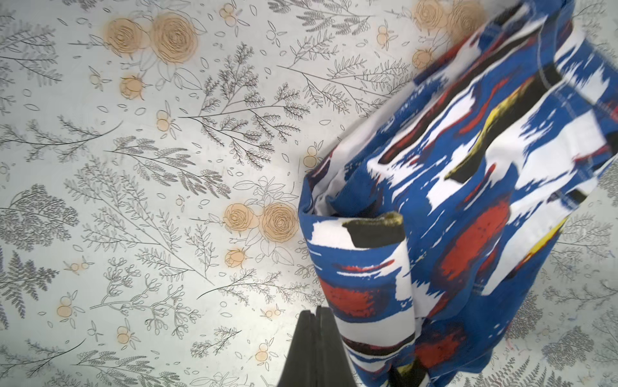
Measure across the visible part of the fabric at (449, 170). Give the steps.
True span ≈ 23.4 cm
Endpoints: (397, 109), (536, 273)
Apparent span = √((536 − 397)² + (273 − 109)²) = 215 px
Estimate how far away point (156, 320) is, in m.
0.22
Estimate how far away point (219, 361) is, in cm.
23.3
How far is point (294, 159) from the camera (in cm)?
21.6
